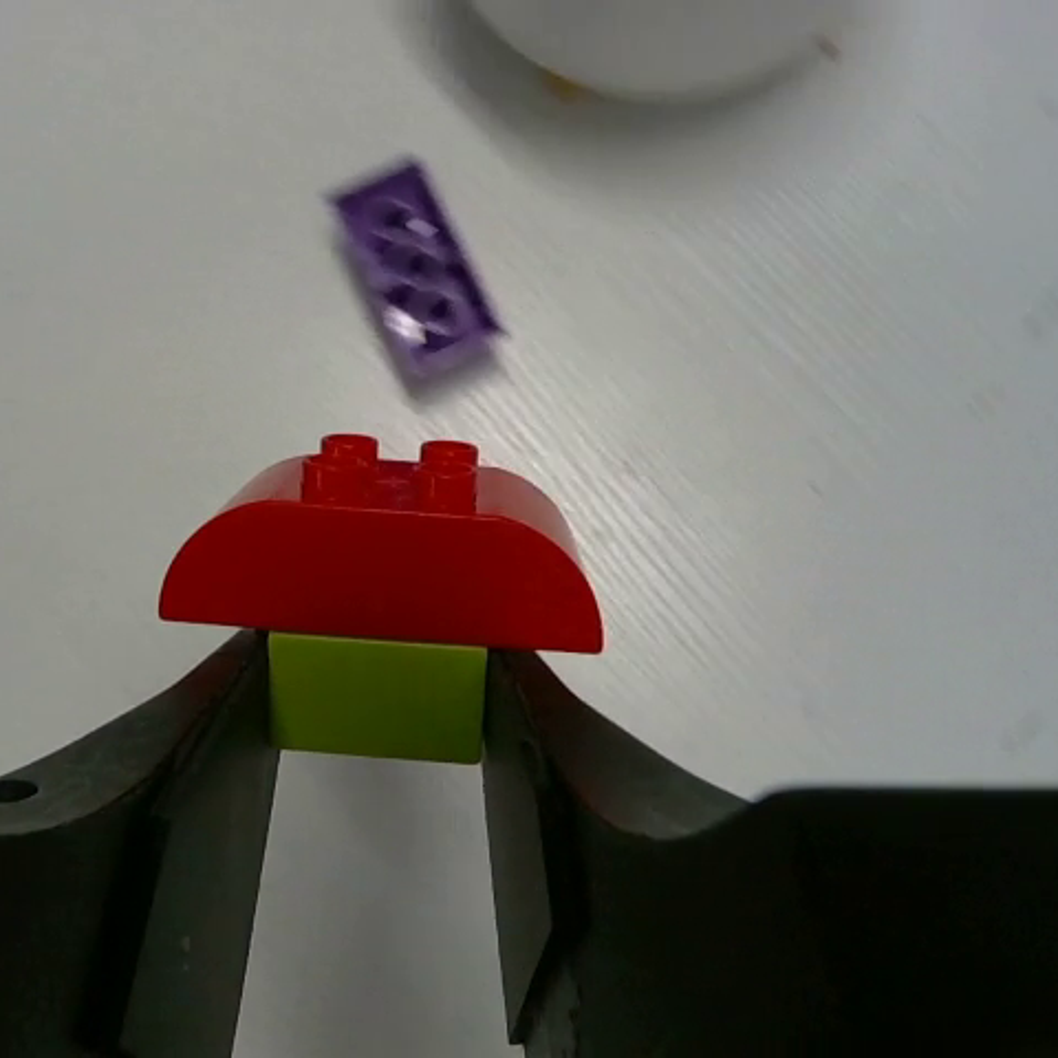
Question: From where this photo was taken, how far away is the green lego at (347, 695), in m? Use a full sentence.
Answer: Looking through the camera, the green lego at (347, 695) is about 0.127 metres away.

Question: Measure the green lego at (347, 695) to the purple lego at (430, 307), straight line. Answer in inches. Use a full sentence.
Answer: A straight line from the green lego at (347, 695) to the purple lego at (430, 307) would be 6.5 inches long.

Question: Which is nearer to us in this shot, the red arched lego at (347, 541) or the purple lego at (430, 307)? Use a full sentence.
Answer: Looking at the red arched lego at (347, 541) and the purple lego at (430, 307), what sits nearer the lens is the red arched lego.

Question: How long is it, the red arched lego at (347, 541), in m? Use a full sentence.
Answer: The true length of the red arched lego at (347, 541), not its pixel size, is 0.052 metres.

